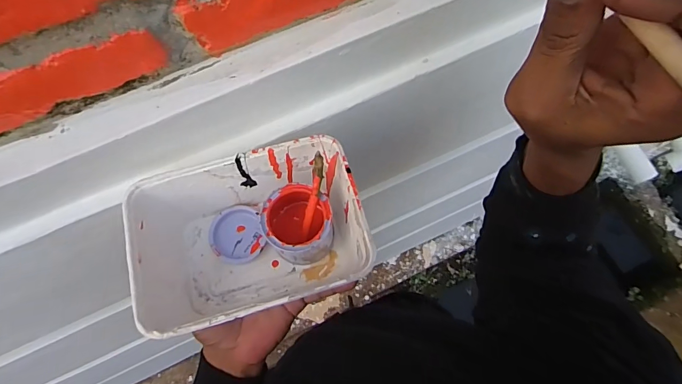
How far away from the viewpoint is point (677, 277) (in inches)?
55.45

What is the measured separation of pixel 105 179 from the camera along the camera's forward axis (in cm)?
32.2

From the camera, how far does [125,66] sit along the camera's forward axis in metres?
0.263

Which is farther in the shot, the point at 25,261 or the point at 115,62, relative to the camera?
the point at 25,261

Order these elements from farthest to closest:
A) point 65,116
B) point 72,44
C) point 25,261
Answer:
point 25,261
point 65,116
point 72,44

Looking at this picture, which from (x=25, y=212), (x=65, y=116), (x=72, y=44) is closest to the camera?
(x=72, y=44)

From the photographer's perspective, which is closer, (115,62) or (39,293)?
(115,62)

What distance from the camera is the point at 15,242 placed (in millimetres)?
324

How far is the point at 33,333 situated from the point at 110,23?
127.5cm

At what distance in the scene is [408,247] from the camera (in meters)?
1.538

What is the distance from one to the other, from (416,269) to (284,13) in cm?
137.1

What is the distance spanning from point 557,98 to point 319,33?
0.185 metres

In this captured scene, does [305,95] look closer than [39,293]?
Yes

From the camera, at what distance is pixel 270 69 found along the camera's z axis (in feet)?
0.968

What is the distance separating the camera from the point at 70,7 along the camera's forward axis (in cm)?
21.8

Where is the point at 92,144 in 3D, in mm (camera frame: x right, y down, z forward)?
(-179, -34, 281)

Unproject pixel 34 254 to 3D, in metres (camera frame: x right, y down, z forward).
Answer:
(-0.893, 0.183, 1.132)

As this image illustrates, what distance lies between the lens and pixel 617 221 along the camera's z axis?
156.7cm

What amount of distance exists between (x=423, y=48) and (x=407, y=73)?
0.082 ft

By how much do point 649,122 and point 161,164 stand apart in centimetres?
33.0

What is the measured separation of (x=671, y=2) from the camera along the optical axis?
0.415ft

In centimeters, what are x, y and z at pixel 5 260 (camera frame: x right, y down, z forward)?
(-93.5, 19.1, 108.2)

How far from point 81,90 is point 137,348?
151.9 centimetres
